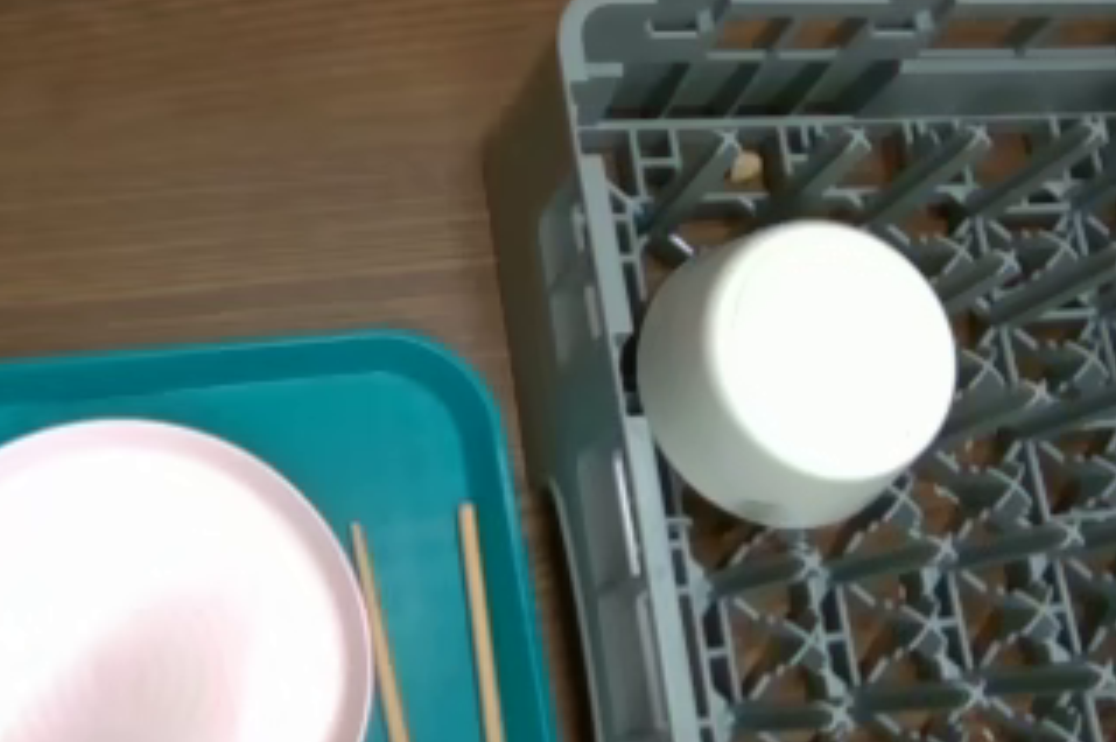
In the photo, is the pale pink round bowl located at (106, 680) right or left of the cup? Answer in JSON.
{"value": "left"}
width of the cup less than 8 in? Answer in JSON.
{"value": true}
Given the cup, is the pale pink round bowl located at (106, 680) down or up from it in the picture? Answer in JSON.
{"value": "down"}
